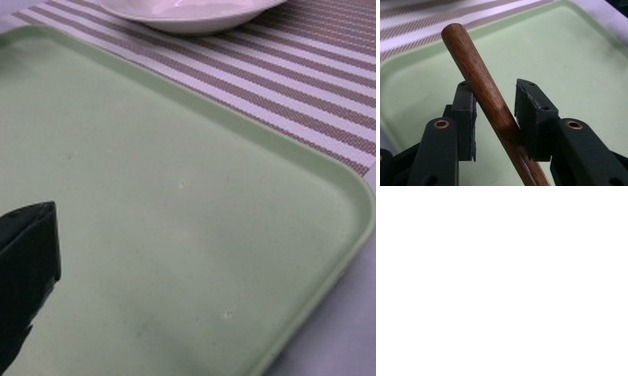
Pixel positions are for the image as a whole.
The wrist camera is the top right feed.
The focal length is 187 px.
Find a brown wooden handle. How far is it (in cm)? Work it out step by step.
Position in the image: (478, 72)
Endpoints: (484, 113), (504, 102)
Size in the image = sqrt((504 - 484)^2 + (113 - 102)^2) = 23 px
True size: about 1.1 cm
Depth = focal length * true size / size in the image = 187 * 1.1 / 23 = 8.9 cm
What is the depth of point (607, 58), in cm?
30.0
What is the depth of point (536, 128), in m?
0.074
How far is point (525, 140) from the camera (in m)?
0.085
